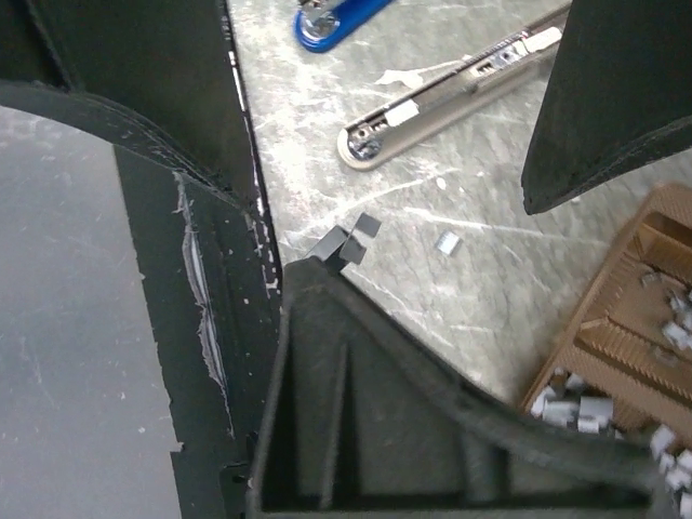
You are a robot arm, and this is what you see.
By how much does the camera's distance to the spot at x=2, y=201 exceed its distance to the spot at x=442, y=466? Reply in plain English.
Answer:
With the spot at x=442, y=466 set to zero depth, the spot at x=2, y=201 sits at 305 millimeters.
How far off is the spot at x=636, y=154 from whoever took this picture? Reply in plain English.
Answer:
Looking through the camera, the spot at x=636, y=154 is about 91 millimeters away.
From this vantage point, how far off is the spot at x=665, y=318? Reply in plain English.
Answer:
The spot at x=665, y=318 is at a depth of 310 millimeters.
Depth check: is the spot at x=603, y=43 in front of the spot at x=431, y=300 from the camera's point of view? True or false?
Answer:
true
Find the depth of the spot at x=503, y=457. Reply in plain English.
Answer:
From where the picture was taken, the spot at x=503, y=457 is about 106 millimeters away.
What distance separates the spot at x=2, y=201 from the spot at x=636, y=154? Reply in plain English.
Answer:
The spot at x=2, y=201 and the spot at x=636, y=154 sit about 490 millimeters from each other.
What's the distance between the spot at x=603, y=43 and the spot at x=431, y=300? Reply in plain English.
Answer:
Measured in 3D, the distance from the spot at x=603, y=43 to the spot at x=431, y=300 is 263 millimeters.
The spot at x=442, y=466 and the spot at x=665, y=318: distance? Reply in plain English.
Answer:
The spot at x=665, y=318 lies at a distance from the spot at x=442, y=466 of about 275 millimeters.
